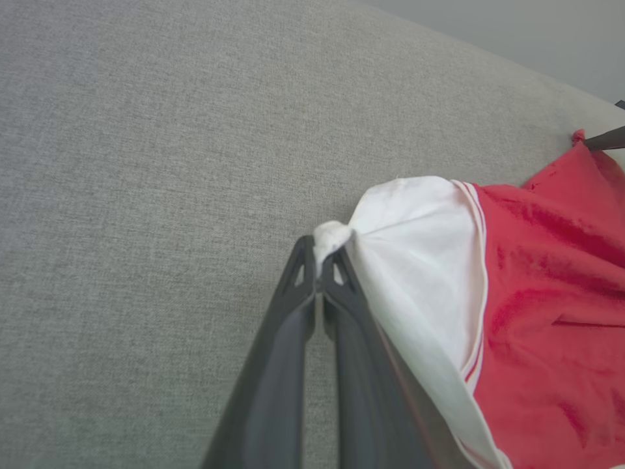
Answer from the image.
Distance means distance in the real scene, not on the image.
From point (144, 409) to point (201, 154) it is 127 mm.
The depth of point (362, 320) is 73 mm.
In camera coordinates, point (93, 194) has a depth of 150 mm.
